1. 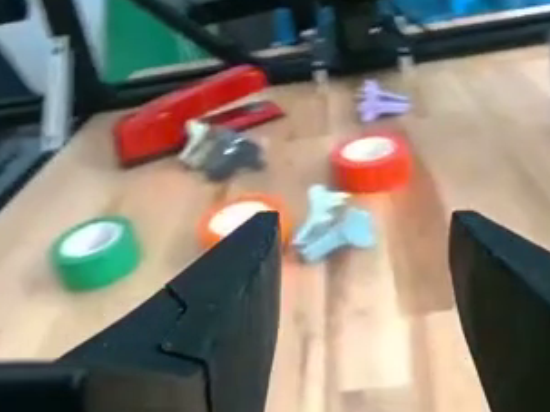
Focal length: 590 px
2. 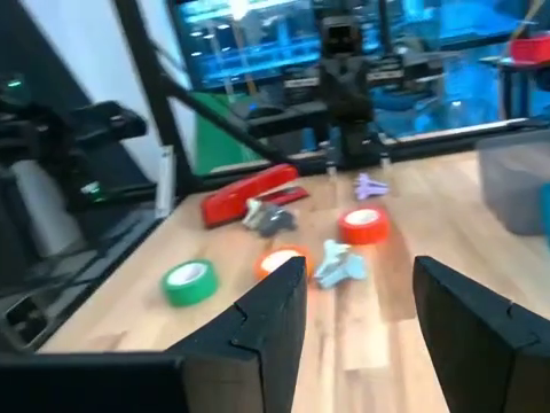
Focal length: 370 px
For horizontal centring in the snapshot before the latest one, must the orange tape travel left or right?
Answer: left
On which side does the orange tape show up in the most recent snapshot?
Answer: right
